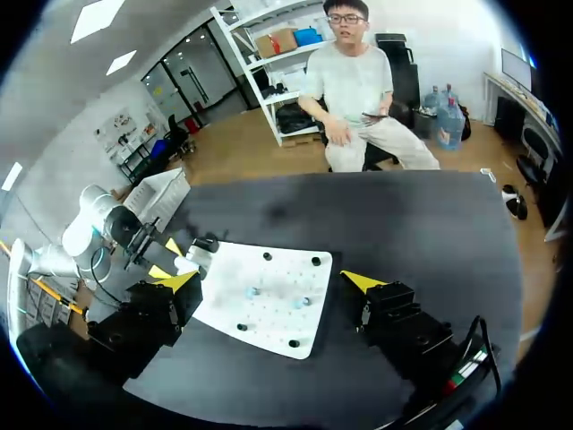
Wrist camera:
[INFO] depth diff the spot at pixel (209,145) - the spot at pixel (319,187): 2.71 m
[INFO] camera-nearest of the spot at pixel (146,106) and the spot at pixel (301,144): the spot at pixel (301,144)
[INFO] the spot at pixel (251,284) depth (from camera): 0.28 m
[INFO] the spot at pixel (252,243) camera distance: 0.35 m
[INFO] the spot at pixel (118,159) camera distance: 2.84 m
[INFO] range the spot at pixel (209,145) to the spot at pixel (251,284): 3.27 m
